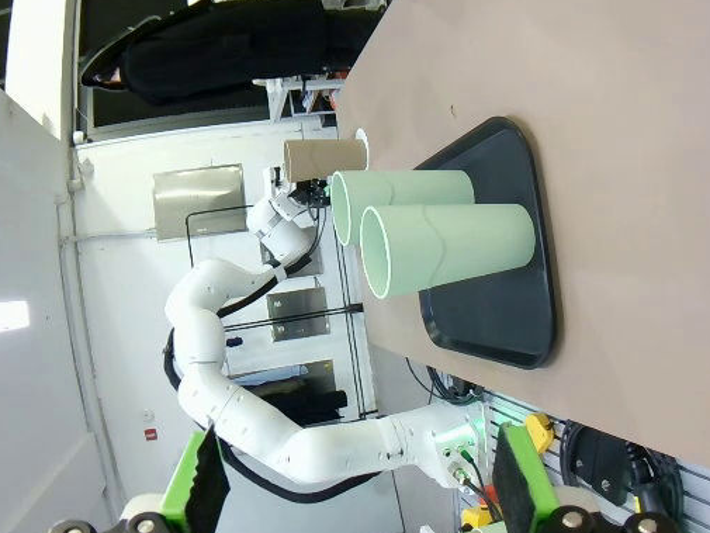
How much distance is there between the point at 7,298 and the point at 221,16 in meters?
2.08

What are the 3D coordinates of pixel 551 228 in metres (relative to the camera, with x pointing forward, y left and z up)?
(0.459, -0.185, 0.037)

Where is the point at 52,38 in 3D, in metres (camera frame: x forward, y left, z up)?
(3.507, 2.535, 1.967)

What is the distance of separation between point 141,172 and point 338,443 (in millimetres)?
3835

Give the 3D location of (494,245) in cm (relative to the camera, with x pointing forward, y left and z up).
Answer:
(46.9, -13.1, 2.1)

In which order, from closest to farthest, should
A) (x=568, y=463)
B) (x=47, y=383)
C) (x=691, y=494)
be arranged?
(x=691, y=494) → (x=568, y=463) → (x=47, y=383)

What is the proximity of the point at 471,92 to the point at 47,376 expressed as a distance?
11.429 feet

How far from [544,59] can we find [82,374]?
13.642 ft

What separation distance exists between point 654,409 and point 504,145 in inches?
11.80

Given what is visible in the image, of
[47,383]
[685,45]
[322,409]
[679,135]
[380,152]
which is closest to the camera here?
[685,45]

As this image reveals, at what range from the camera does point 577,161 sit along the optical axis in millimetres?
409

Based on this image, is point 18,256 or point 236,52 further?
point 18,256

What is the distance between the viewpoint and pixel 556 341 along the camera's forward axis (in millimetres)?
472

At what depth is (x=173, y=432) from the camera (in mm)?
3972

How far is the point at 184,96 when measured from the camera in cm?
241.7

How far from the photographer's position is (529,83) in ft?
1.49

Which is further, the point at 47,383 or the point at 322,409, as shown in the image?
the point at 322,409

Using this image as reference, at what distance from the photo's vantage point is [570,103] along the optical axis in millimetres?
404

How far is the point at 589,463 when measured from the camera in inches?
24.35

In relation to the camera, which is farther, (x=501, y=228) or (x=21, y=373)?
(x=21, y=373)

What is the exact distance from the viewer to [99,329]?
3917mm

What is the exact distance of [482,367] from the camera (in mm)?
632

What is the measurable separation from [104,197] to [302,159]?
12.110ft
